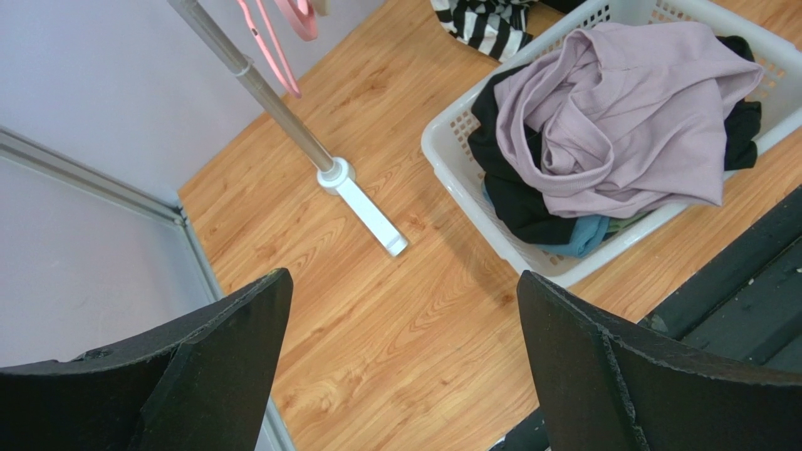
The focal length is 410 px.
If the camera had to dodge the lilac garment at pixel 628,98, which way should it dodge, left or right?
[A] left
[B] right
[A] left
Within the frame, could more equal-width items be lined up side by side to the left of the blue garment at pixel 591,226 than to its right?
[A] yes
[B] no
[A] yes
